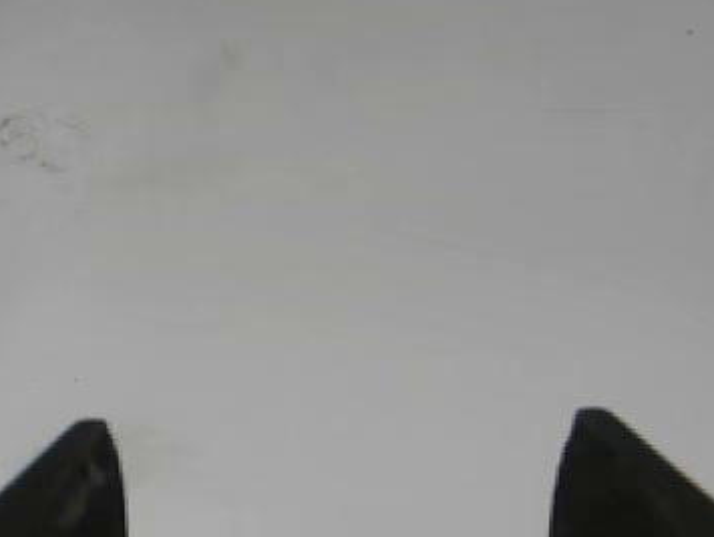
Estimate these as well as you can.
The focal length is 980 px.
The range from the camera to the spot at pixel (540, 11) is 0.529 meters.
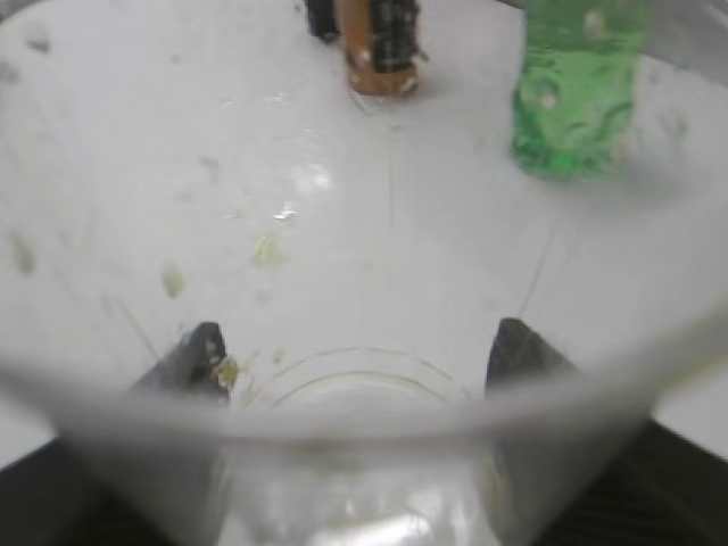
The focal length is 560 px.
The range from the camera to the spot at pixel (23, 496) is 0.061 meters.
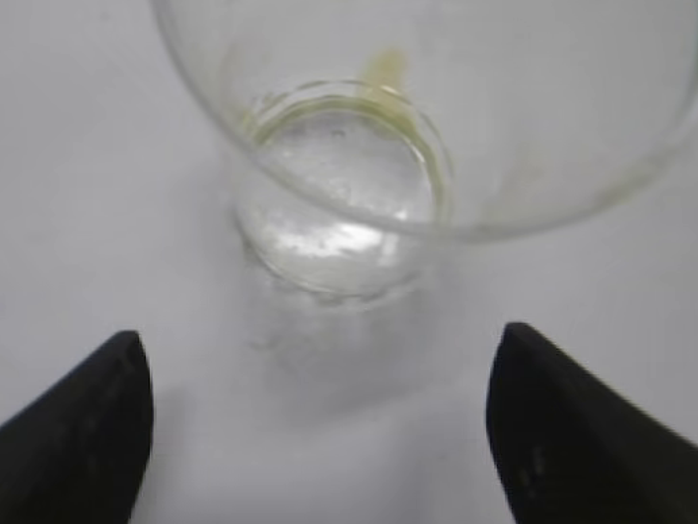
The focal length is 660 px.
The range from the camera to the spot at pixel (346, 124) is 0.174 meters.
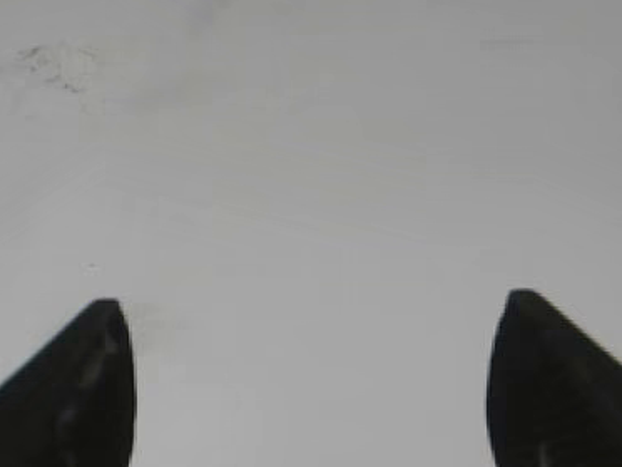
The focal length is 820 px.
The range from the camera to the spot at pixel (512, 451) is 0.114 meters.
